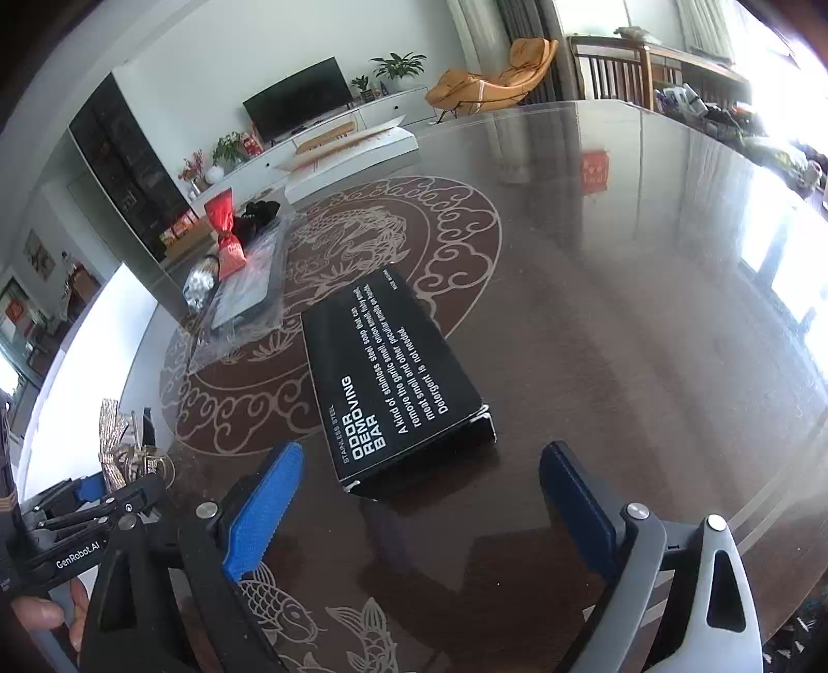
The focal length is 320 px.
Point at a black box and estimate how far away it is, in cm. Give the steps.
Position in the image: (396, 383)
Edges: (319, 411), (452, 351)
Apparent size = √((452 - 319)² + (411 - 351)²) = 146 px
Real size ≈ 5.9 cm
Depth = focal length · real size / apparent size = 320 · 5.9 / 146 = 12.9 cm
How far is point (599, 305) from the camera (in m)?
0.155
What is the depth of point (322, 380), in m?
0.133
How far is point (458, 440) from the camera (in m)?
0.112
